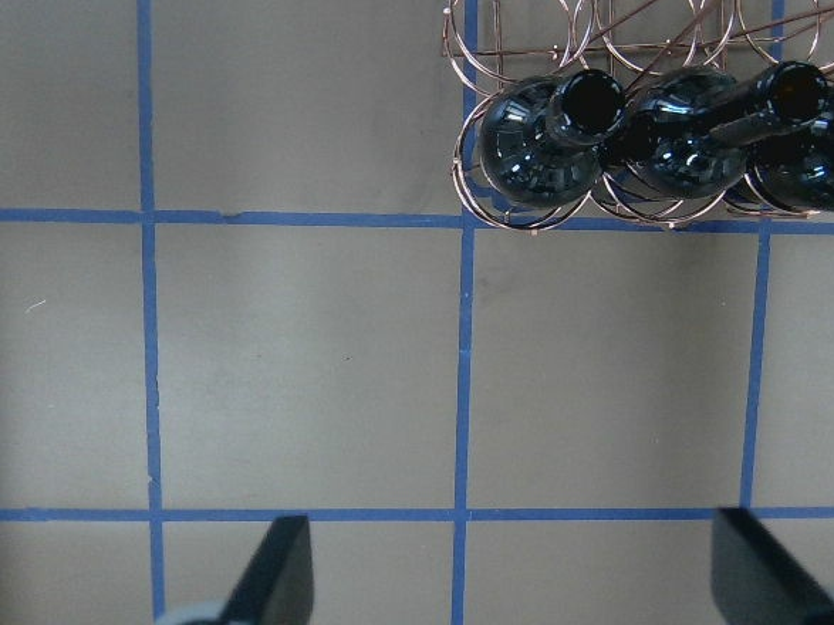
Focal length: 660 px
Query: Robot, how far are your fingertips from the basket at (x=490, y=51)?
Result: roughly 41 cm
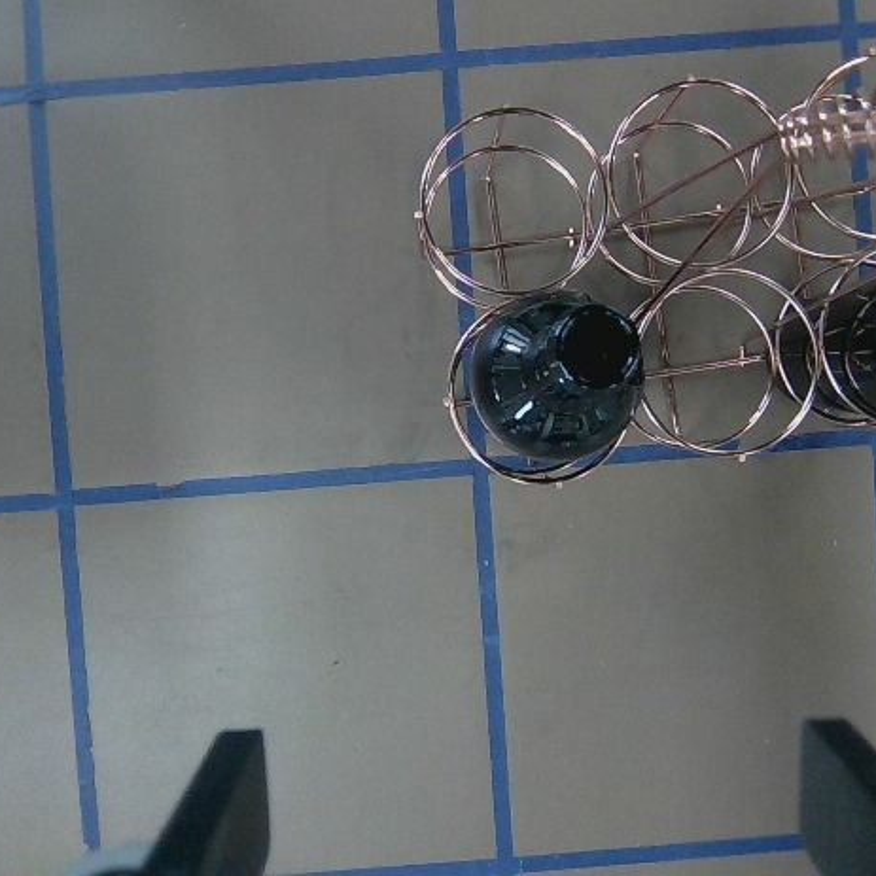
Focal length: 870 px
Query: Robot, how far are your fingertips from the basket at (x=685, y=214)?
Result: roughly 42 cm
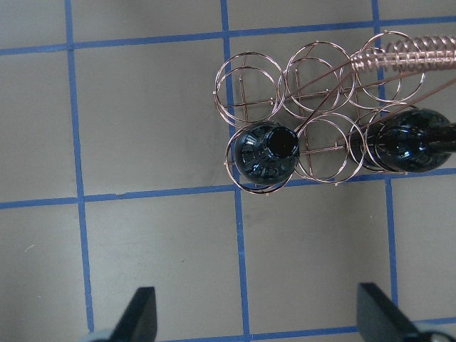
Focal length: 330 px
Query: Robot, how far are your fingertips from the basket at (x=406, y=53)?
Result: roughly 16 cm
